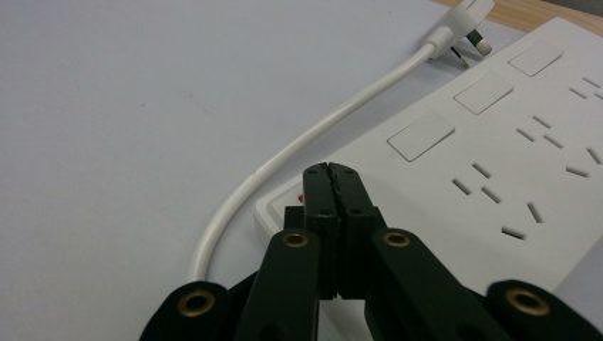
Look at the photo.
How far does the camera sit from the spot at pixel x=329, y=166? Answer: 10.1 centimeters.
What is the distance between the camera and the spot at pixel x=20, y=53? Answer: 19.7 centimeters.
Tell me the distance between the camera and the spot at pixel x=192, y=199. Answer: 14.2 centimeters.
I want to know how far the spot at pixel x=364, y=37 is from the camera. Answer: 21.0 centimeters.
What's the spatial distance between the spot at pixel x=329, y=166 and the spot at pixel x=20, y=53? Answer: 22.4 centimeters.
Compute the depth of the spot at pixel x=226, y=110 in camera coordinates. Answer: 17.3 centimeters.
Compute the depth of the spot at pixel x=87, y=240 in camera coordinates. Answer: 13.1 centimeters.
